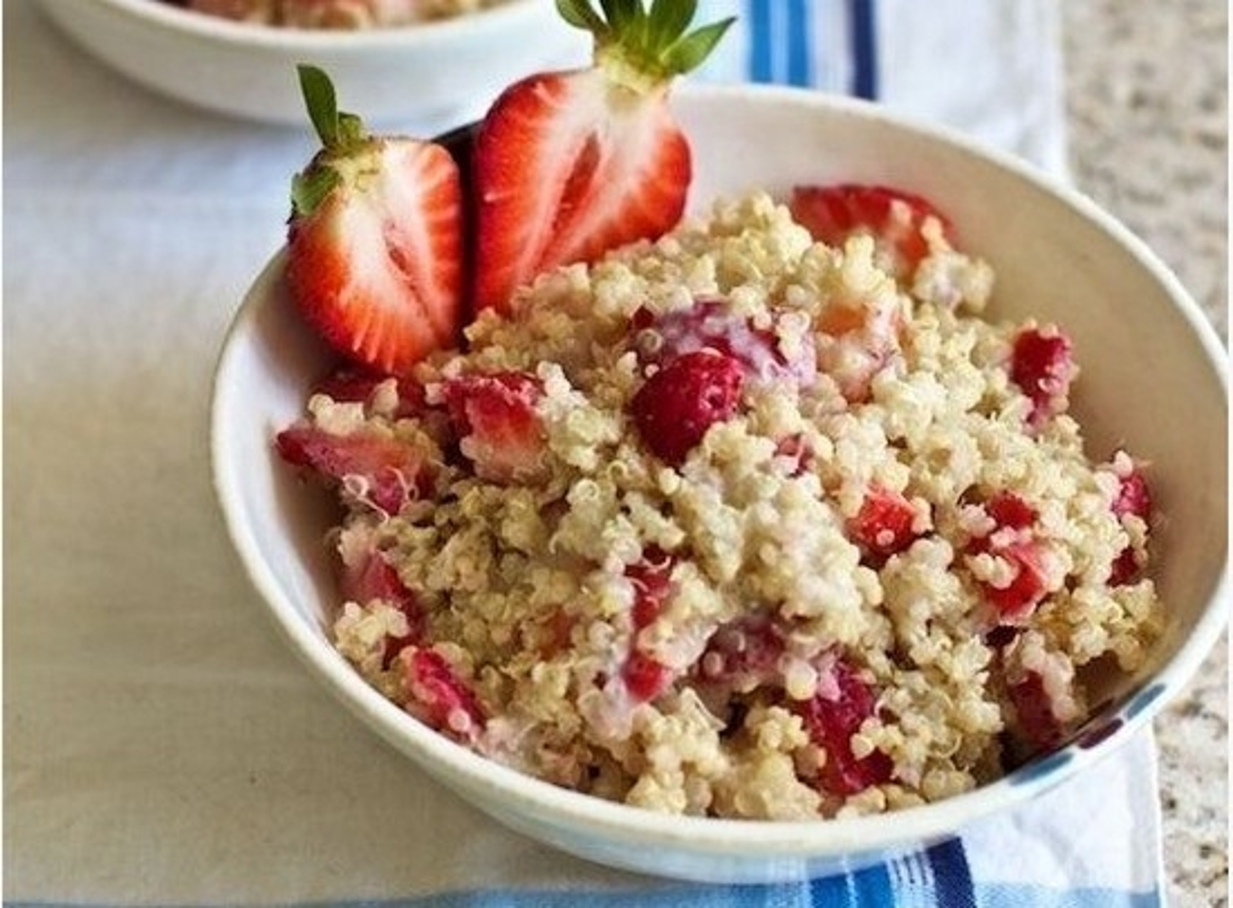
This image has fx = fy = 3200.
1. I'd like to know the width of the strawberry half at <375, 238>.
About 28 millimeters.
2. hmm, the strawberry leaf at <321, 104> or the strawberry half at <375, 238>, which one is actually larger
The strawberry half.
3. How wide is the quinoa porridge at <740, 530>, so I know how far to open the claw?
About 126 millimeters.
4. Could you tell me how long the green strawberry stem at <330, 137> is in the real world?
About 22 millimeters.
5. Distance, the strawberry leaf at <321, 104> to the green strawberry stem at <330, 137>?
About 7 millimeters.
6. Depth reading at the strawberry half at <375, 238>?
About 500 millimeters.
